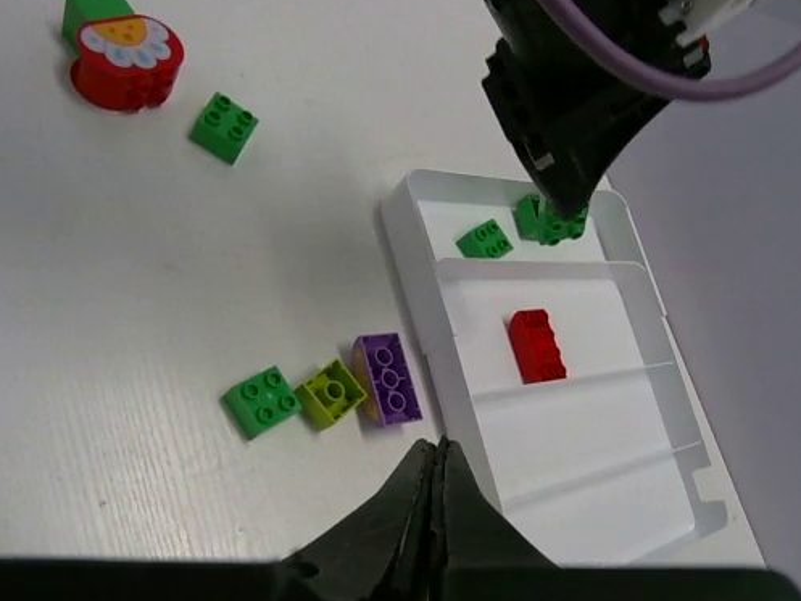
Q1. After a 90-degree clockwise rotation of the image, is the purple lego near x=377, y=358 positioned above or below the red lego near x=532, y=335?
A1. above

Q2. Suppose the right side of the image were blacked out. Would the part of the white tray near x=585, y=456 be hidden?
A2. yes

Q3. Scanning the picture right to left like Arabic text, which would you reach first, the purple lego near x=377, y=358 or the red lego near x=532, y=335?
A3. the red lego

